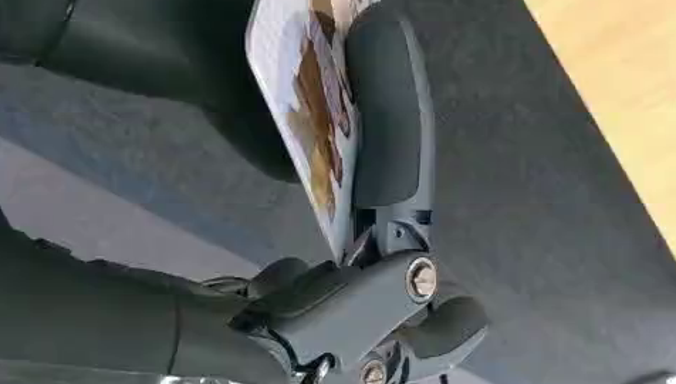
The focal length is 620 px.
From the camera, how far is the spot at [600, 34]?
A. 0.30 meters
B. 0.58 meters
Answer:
A.
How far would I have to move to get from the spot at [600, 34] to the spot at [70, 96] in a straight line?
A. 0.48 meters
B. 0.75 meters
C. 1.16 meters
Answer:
C.
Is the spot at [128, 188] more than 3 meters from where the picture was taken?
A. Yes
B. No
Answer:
B.
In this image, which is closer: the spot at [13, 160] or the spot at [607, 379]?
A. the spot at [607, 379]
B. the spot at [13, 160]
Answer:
B.
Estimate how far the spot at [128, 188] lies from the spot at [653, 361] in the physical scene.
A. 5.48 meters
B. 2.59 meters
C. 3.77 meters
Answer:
B.
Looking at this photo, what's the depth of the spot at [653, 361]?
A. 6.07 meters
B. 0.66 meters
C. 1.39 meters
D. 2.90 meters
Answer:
D.
